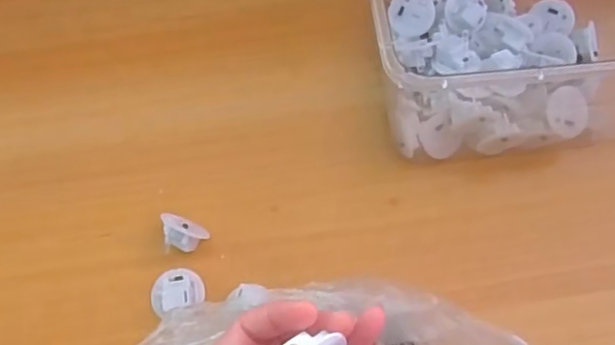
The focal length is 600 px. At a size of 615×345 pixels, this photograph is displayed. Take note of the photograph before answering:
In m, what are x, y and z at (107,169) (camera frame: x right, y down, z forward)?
(-0.142, -0.003, 0.429)

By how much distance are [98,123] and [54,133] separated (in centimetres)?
3.2

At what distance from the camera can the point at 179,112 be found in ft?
1.475

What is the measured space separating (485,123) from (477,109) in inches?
0.41

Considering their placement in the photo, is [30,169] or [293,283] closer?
[293,283]

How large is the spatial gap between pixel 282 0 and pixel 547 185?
0.819ft

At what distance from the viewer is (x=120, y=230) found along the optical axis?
40.9 cm

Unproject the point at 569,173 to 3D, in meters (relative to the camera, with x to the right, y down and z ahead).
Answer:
(0.189, 0.001, 0.430)

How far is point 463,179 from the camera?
42.4 centimetres

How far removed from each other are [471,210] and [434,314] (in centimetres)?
10.7

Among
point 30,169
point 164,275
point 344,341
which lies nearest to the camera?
point 344,341

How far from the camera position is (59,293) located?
0.392 m

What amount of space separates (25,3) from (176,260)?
0.883 feet

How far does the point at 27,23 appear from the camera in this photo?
1.603 feet

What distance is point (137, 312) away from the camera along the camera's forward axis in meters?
0.386

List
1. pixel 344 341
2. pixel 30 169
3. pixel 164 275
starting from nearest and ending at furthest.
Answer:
1. pixel 344 341
2. pixel 164 275
3. pixel 30 169

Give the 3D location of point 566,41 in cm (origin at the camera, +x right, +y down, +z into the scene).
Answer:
(19.2, -9.7, 43.9)

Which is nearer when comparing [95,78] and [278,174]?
[278,174]

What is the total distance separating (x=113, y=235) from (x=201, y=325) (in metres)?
0.114

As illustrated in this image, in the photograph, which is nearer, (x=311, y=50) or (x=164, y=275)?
(x=164, y=275)

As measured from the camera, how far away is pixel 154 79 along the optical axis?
0.462 metres

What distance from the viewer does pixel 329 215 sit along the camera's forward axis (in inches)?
15.95

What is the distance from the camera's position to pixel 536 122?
1.316ft
